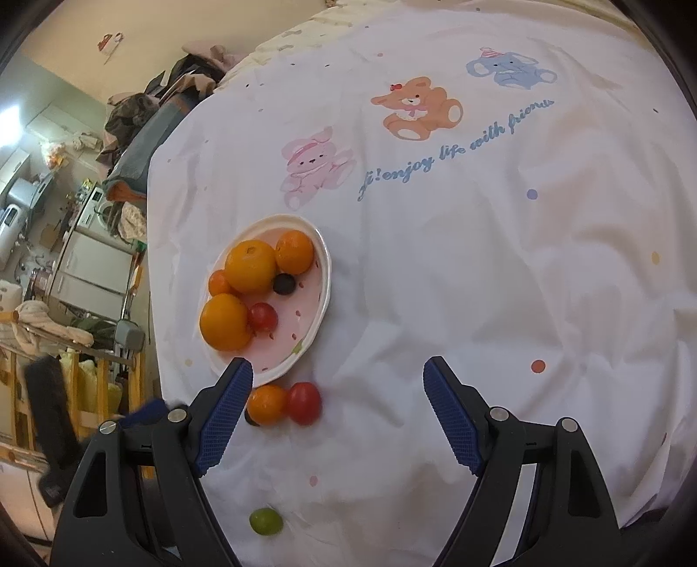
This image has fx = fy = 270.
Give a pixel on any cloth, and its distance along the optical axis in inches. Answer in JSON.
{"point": [479, 271], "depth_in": 7.2}

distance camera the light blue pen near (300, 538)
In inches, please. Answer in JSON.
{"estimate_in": null}

